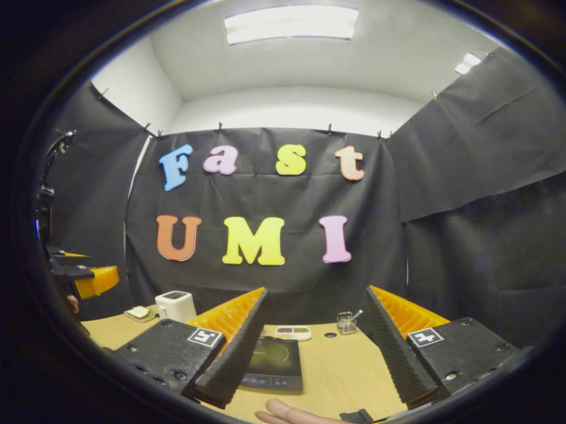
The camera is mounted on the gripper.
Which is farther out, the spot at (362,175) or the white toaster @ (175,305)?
the spot at (362,175)

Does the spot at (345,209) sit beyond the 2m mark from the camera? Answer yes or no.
no

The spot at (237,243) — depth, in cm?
108.0cm

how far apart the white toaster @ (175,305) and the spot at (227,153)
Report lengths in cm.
111.3cm

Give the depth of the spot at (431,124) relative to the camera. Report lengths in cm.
74.6cm

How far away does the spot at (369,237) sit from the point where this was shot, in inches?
39.8in

